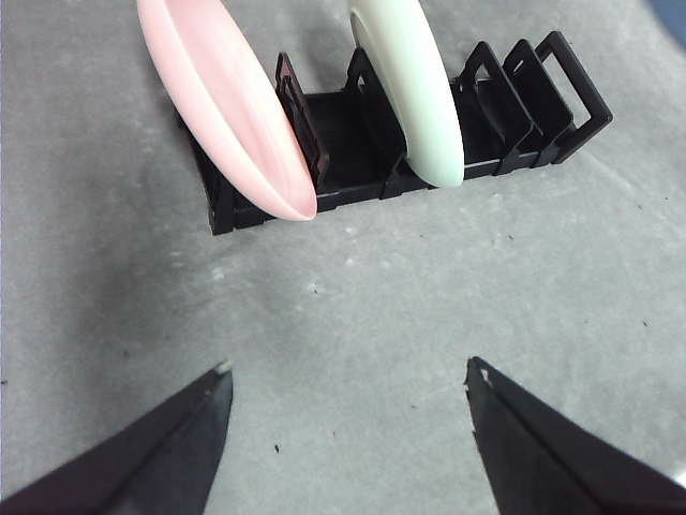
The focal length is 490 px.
How far does pixel column 4, row 130 lie from the point of view of this shot (cm)?
Answer: 37.6 centimeters.
How far off is pixel column 256, row 372 from pixel column 4, row 130 (cm)?
Answer: ~27.0 centimeters
Report the point-to-point distance between pixel column 444, row 327 and pixel column 271, row 438. [cm]
Answer: Approximately 17.1 centimeters.
